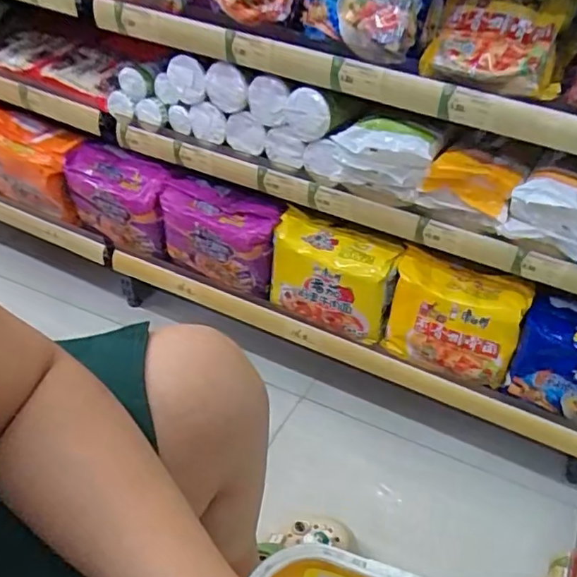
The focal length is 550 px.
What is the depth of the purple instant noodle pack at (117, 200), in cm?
96.9
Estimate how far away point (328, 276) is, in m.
0.850
